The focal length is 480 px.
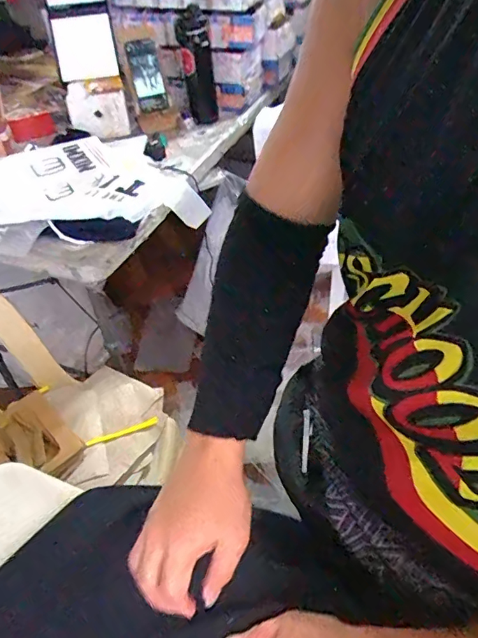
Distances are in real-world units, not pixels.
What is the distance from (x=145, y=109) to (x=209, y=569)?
120.3 cm

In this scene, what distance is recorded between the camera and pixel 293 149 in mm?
359

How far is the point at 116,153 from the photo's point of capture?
1.11 meters

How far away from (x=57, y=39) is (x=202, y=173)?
0.55 meters

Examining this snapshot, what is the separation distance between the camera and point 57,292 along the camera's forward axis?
55.62 inches

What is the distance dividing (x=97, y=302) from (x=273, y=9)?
1022 millimetres

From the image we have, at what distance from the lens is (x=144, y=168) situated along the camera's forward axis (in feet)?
3.45

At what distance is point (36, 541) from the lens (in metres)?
0.53

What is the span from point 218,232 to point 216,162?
0.20 metres

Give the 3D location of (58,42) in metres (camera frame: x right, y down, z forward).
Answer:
(-0.491, -0.751, 1.318)

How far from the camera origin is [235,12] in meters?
1.26

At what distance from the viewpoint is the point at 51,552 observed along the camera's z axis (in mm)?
529

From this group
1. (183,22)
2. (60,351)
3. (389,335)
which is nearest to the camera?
(389,335)

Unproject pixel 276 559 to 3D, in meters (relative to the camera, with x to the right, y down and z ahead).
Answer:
(0.040, 0.253, 0.511)

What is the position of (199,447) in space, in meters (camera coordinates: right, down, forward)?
(-0.034, 0.110, 0.414)

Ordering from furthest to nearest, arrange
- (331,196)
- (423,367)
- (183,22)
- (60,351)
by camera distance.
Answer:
(60,351)
(183,22)
(331,196)
(423,367)

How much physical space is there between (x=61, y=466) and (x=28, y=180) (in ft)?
1.86

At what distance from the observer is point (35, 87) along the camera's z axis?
150.0 cm

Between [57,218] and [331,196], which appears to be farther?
[57,218]

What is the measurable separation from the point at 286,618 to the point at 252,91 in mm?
1357

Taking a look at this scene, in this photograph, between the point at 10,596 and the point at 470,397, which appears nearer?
the point at 470,397

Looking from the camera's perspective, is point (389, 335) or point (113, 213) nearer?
point (389, 335)

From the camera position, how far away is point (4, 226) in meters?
0.95
